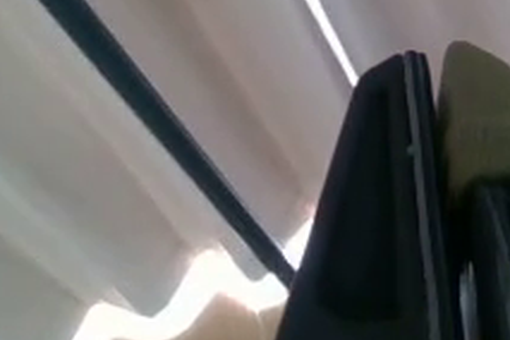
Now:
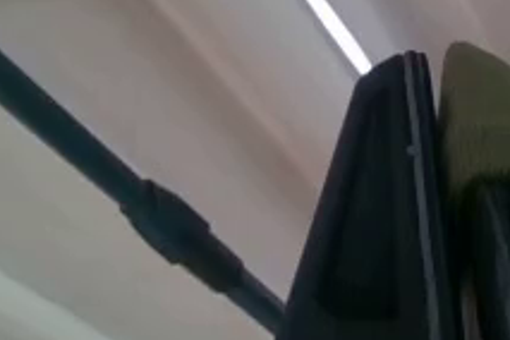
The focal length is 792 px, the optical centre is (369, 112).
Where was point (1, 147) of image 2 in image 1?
out of view
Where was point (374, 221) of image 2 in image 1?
on the gripper
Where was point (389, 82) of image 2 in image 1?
on the gripper
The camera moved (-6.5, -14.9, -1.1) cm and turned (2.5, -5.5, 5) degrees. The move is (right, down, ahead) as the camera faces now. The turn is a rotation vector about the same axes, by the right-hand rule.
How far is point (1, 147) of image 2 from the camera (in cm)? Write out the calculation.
Same point in image 1: out of view, so can't triangulate
Depth ≈ 69.1 cm
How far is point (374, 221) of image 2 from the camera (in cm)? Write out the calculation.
Same point in image 1: it moves with the camera, so can't triangulate
Depth ≈ 9.8 cm
